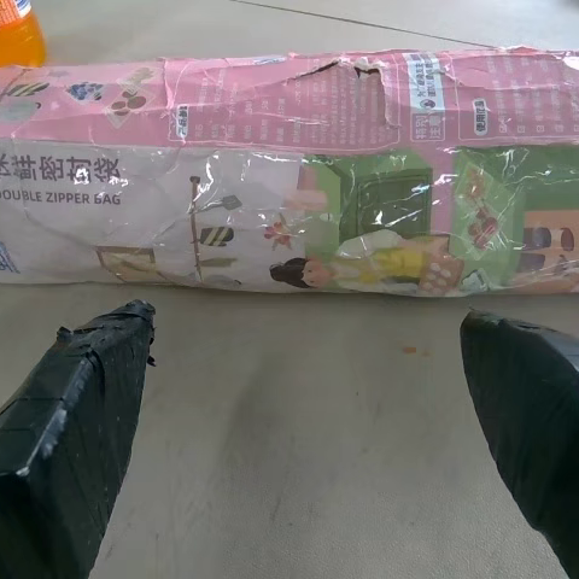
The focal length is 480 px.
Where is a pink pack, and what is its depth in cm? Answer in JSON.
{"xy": [358, 169], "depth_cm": 13.3}
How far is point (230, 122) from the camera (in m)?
0.14
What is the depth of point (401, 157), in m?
0.13
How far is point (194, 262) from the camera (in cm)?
15.1
